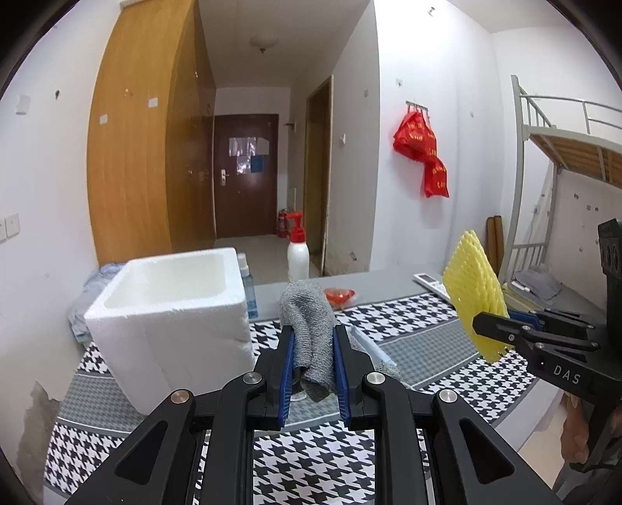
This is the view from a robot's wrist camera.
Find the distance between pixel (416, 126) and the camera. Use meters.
1.21m
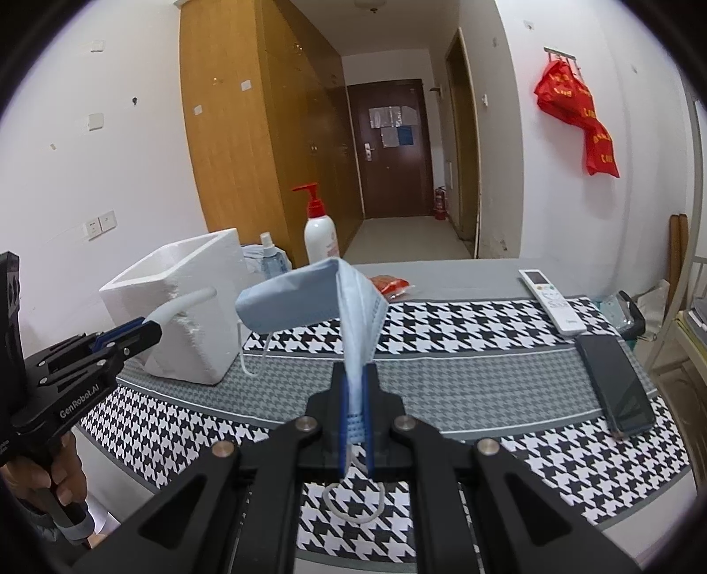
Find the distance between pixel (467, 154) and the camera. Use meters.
2.22m
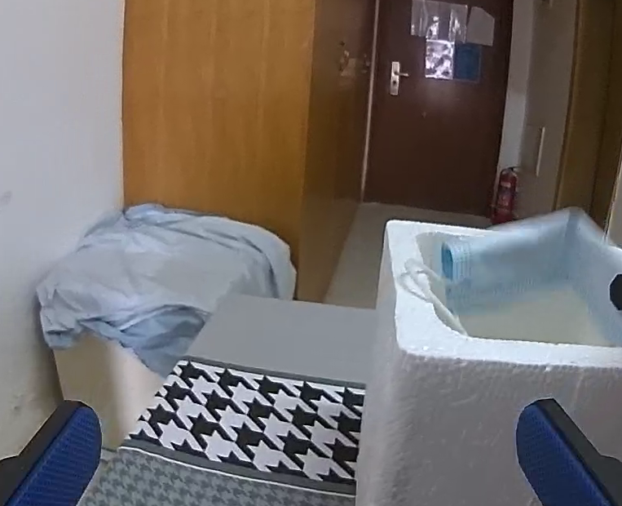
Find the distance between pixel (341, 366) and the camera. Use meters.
0.46m
